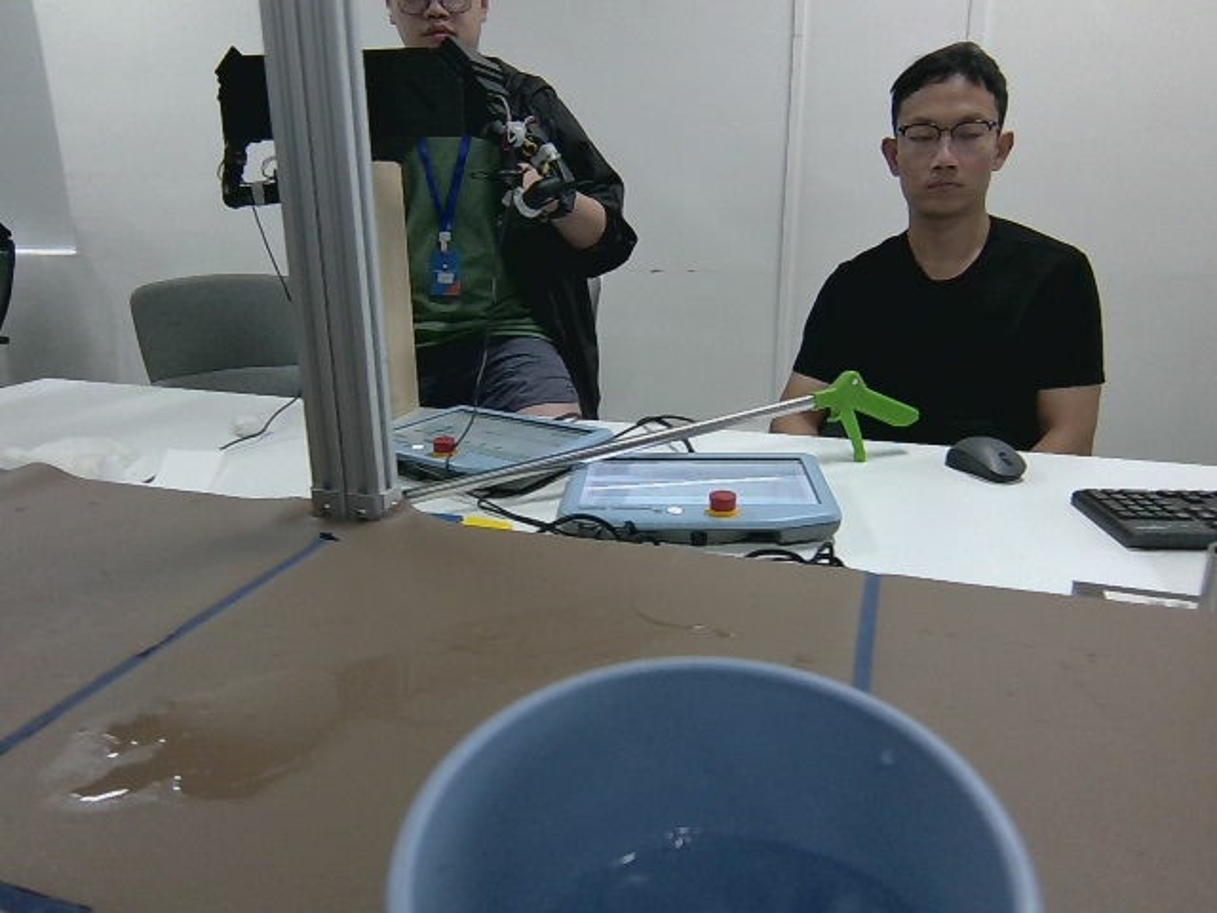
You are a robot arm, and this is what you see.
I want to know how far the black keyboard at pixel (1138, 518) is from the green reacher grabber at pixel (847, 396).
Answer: Roughly 14 inches.
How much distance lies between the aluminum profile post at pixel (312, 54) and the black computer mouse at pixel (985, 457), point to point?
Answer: Roughly 35 inches.
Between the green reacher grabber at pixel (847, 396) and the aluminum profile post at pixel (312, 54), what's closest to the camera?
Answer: The aluminum profile post.
